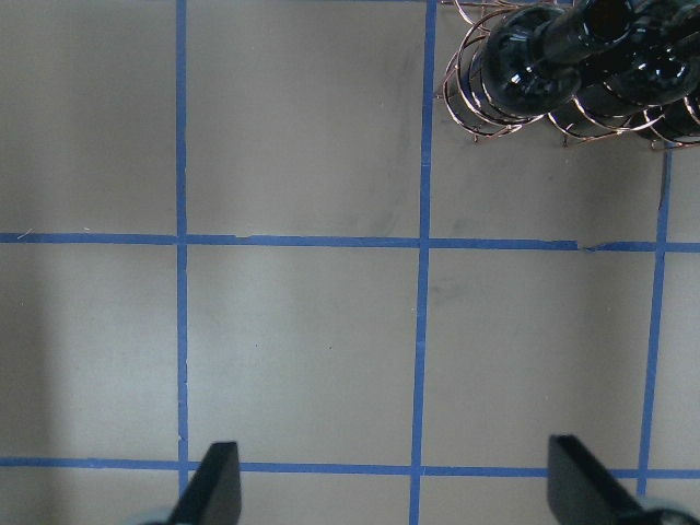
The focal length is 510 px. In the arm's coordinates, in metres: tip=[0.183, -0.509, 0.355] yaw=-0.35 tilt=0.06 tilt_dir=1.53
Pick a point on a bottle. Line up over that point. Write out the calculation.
Bottle: at (521, 76)
Going straight down, the gripper lands at: (371, 306)
Offset right in the image ~ 0.095 m
Offset up in the image ~ 0.171 m
Image right, in the arm's axes = (cos(yaw), sin(yaw)) = (cos(-0.35), sin(-0.35)) = (0.939, -0.343)
Image up, in the arm's axes = (-sin(yaw), cos(yaw)) = (0.343, 0.939)
Move = offset right * image right + offset up * image up = 0.095 * (0.939, -0.343) + 0.171 * (0.343, 0.939) = (0.148, 0.128) m
Goal = tip + move = (0.183, -0.509) + (0.148, 0.128) = (0.331, -0.381) m
Length of the move = sqrt(0.148**2 + 0.128**2) = 0.196 m
Lined up already (within 0.02 m)? 0.196 >= 0.02, so no
